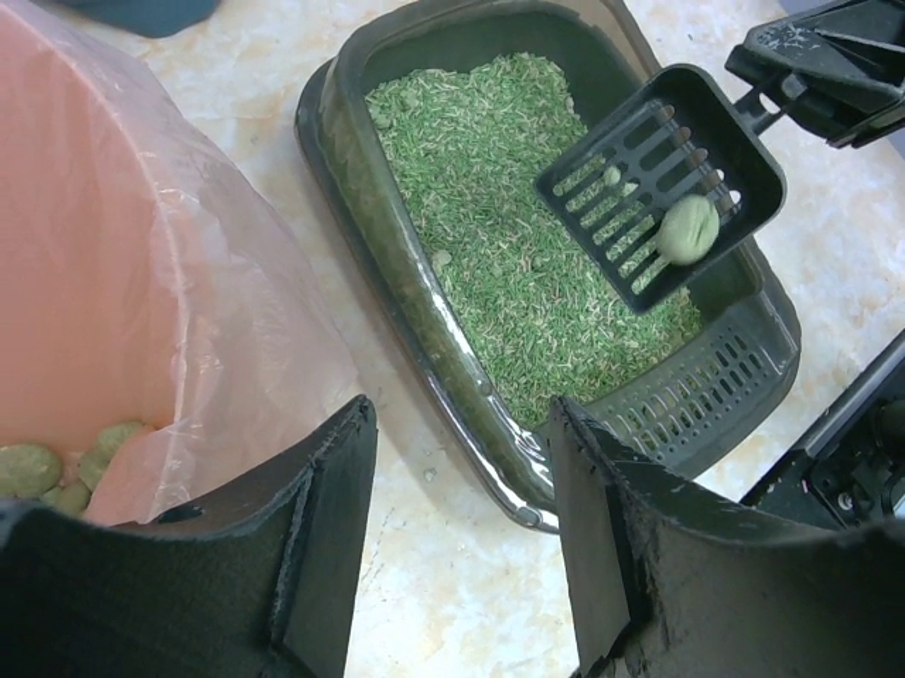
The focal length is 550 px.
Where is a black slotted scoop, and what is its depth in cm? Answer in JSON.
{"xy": [676, 141], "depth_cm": 30.9}
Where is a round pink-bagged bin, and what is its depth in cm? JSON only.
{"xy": [161, 304], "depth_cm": 13.4}
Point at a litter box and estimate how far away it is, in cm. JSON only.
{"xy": [699, 401], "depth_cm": 35.3}
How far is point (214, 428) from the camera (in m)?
0.129
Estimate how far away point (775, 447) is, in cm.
44.7
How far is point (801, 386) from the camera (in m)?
0.467
